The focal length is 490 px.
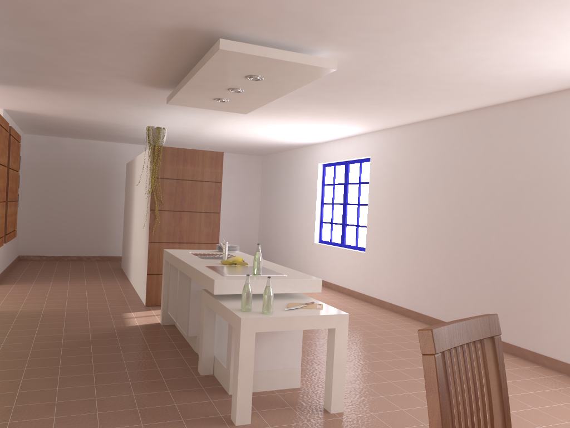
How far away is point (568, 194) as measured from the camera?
14.3 feet

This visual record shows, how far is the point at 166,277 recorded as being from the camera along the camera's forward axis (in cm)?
526

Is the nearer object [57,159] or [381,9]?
[381,9]

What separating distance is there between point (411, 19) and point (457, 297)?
352cm

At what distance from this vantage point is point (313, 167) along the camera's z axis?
912 cm

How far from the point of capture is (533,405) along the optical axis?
3.52 metres

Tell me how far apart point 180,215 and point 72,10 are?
339 centimetres

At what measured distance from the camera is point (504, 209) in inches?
196

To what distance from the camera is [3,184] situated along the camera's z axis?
15.4 ft

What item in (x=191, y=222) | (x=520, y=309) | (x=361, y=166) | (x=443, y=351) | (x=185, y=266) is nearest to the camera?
(x=443, y=351)

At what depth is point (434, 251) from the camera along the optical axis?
594 centimetres

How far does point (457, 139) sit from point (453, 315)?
2006 mm

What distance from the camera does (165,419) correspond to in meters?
2.98

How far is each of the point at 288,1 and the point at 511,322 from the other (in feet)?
12.3

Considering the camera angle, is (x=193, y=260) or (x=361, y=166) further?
(x=361, y=166)

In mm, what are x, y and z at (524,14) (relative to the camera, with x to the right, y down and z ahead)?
(1375, -1148, 2839)

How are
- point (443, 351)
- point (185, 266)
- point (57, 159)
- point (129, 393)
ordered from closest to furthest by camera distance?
point (443, 351) < point (129, 393) < point (185, 266) < point (57, 159)

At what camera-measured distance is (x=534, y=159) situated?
15.4 ft

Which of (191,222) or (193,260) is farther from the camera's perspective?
(191,222)

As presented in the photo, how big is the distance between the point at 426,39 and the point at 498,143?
222 centimetres

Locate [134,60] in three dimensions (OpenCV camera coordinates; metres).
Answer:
(-1.28, -1.30, 4.20)

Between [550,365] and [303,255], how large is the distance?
17.6ft

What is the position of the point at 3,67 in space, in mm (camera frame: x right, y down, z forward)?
(-2664, -1384, 4674)
